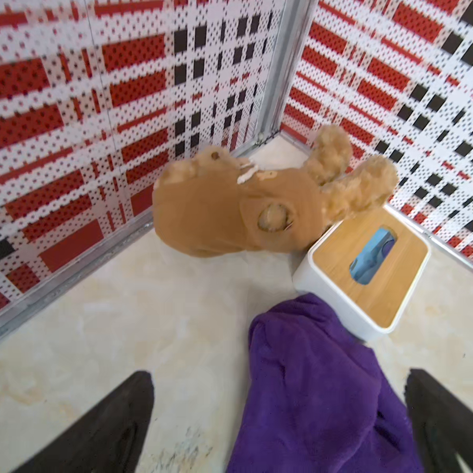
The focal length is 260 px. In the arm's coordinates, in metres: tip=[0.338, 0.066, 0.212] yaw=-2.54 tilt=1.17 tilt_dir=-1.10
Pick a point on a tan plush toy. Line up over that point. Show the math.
Tan plush toy: pixel (214, 215)
Where the gripper would land: (210, 432)
Error right in the picture ~ -0.031 m
Error up in the picture ~ 0.173 m
Picture right, in the arm's axes = (cos(yaw), sin(yaw)) = (cos(-2.54), sin(-2.54)) = (-0.824, -0.566)
Picture up, in the arm's axes = (-sin(yaw), cos(yaw)) = (0.566, -0.824)
Move = error right * picture right + error up * picture up = -0.031 * (-0.824, -0.566) + 0.173 * (0.566, -0.824) = (0.123, -0.125) m
New position = tip + move = (0.338, 0.066) + (0.123, -0.125) = (0.461, -0.059) m
Length of the move = sqrt(0.123**2 + (-0.125)**2) = 0.175 m
Lined up to begin with (within 0.02 m)? 0.175 >= 0.02, so no
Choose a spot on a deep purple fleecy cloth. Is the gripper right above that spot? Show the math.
Deep purple fleecy cloth: pixel (324, 418)
Where the gripper would land: (210, 432)
Error right in the picture ~ 0.091 m
Error up in the picture ~ 0.008 m
Picture right, in the arm's axes = (cos(yaw), sin(yaw)) = (cos(-2.54), sin(-2.54)) = (-0.824, -0.566)
Picture up, in the arm's axes = (-sin(yaw), cos(yaw)) = (0.566, -0.824)
Move = error right * picture right + error up * picture up = 0.091 * (-0.824, -0.566) + 0.008 * (0.566, -0.824) = (-0.070, -0.058) m
New position = tip + move = (0.338, 0.066) + (-0.070, -0.058) = (0.268, 0.008) m
Length of the move = sqrt((-0.070)**2 + (-0.058)**2) = 0.091 m
Lined up (within 0.02 m)? 0.091 >= 0.02, so no
